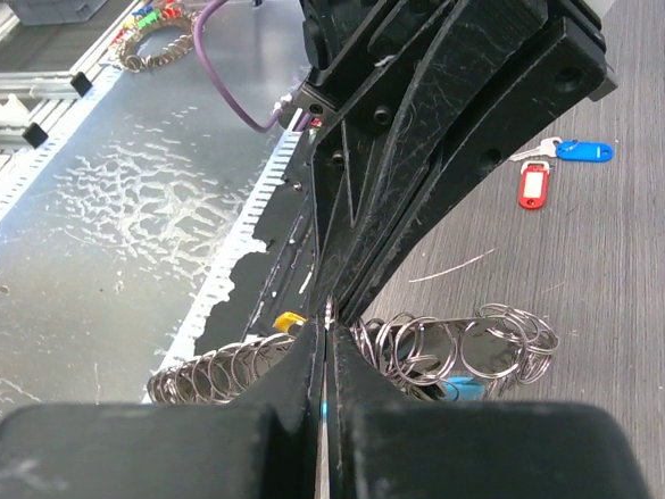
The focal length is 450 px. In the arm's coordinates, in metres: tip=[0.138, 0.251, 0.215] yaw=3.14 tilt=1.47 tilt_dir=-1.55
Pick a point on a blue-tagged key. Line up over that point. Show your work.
Blue-tagged key: pixel (572, 150)
Going straight down, the gripper lands at: (379, 462)
Gap right in the picture ≈ 0.202 m
Gap up in the picture ≈ 0.268 m
Picture right, in the arm's axes = (cos(yaw), sin(yaw)) = (cos(3.14), sin(3.14)) = (-1.000, 0.002)
Picture up, in the arm's axes = (-sin(yaw), cos(yaw)) = (-0.002, -1.000)
Move = gap right × picture right + gap up × picture up = 0.202 × (-1.000, 0.002) + 0.268 × (-0.002, -1.000) = (-0.203, -0.268) m
New position = tip + move = (0.138, 0.251) + (-0.203, -0.268) = (-0.065, -0.017) m
Length of the move = √((-0.203)² + (-0.268)²) = 0.336 m
Lined up before the move (within 0.02 m)? 0.336 ≥ 0.02, so no
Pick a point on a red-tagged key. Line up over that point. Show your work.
Red-tagged key: pixel (534, 171)
Going straight down, the gripper lands at: (379, 462)
Gap right in the picture ≈ 0.162 m
Gap up in the picture ≈ 0.247 m
Picture right, in the arm's axes = (cos(yaw), sin(yaw)) = (cos(3.14), sin(3.14)) = (-1.000, 0.002)
Picture up, in the arm's axes = (-sin(yaw), cos(yaw)) = (-0.002, -1.000)
Move = gap right × picture right + gap up × picture up = 0.162 × (-1.000, 0.002) + 0.247 × (-0.002, -1.000) = (-0.162, -0.247) m
New position = tip + move = (0.138, 0.251) + (-0.162, -0.247) = (-0.024, 0.004) m
Length of the move = √((-0.162)² + (-0.247)²) = 0.295 m
Lined up before the move (within 0.02 m)? 0.295 ≥ 0.02, so no
